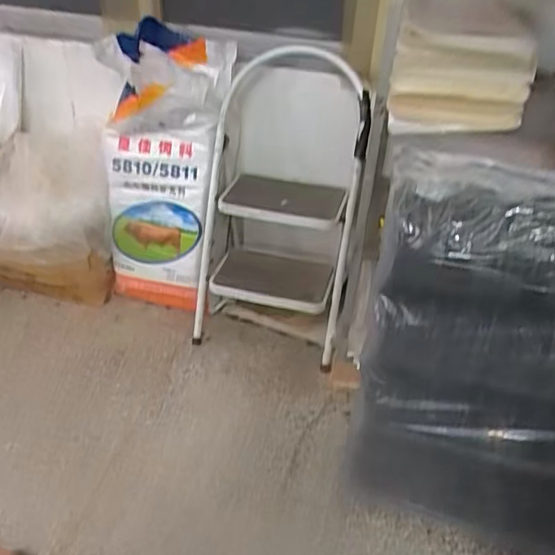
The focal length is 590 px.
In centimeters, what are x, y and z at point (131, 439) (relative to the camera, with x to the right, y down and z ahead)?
(-38.7, 42.8, 156.0)

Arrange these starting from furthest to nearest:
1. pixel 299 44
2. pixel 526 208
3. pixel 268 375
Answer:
pixel 268 375 > pixel 299 44 > pixel 526 208

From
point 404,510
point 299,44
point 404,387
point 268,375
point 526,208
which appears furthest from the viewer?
point 268,375

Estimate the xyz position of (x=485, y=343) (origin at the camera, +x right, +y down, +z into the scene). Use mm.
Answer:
(392, 124, 1111)

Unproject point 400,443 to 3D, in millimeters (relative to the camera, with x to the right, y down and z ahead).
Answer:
(269, 361, 1284)

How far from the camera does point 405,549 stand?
1357 mm

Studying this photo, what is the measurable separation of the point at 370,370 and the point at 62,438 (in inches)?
33.37

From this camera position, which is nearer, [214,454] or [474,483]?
[474,483]

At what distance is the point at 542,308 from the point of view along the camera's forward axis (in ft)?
3.40

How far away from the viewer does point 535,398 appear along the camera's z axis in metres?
1.13

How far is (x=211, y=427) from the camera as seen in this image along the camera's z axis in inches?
62.48

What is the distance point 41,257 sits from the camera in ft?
5.68

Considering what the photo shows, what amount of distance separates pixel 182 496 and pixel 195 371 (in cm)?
39.6

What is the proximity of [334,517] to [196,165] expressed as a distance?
3.318 ft

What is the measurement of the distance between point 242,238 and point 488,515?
1021 mm

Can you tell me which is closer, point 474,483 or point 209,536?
point 474,483

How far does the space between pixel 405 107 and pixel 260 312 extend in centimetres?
89.8

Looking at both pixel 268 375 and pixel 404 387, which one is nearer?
pixel 404 387

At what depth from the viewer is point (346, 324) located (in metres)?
1.70

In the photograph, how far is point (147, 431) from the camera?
157.7 cm

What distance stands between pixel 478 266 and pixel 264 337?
0.96 meters

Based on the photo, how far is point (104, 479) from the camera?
4.855 ft

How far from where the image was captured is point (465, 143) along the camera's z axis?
1.45m
